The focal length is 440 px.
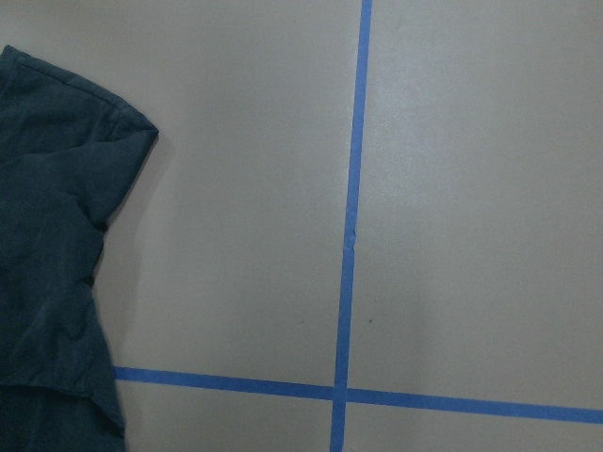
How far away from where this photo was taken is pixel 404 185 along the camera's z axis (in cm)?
38.2

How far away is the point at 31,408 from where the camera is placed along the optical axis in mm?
335

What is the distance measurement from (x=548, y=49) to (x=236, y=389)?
16.50 inches

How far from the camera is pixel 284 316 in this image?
35.2 centimetres

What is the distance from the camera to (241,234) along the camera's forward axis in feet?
1.23

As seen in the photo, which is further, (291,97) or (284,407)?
(291,97)

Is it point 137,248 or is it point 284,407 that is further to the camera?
point 137,248

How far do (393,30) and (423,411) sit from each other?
1.136 feet

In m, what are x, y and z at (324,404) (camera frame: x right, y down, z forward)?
(0.017, 0.137, 0.333)

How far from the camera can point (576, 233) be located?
364mm

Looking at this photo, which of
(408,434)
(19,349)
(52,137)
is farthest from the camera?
(52,137)

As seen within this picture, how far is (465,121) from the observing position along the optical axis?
0.40 m

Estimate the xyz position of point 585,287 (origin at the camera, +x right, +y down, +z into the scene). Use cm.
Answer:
(22.8, 5.1, 35.0)

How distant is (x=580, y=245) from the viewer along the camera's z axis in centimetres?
36.0

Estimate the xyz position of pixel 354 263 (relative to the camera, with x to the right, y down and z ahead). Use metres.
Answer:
(0.043, 0.032, 0.363)

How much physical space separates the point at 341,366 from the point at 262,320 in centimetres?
7.2

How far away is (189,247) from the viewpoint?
1.225 ft

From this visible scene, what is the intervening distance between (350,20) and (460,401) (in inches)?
14.19

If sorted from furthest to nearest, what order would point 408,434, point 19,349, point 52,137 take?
point 52,137, point 19,349, point 408,434

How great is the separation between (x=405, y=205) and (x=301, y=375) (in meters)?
0.17

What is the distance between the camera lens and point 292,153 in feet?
1.29

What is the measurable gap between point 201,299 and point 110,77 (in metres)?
0.24

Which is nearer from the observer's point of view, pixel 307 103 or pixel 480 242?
pixel 480 242
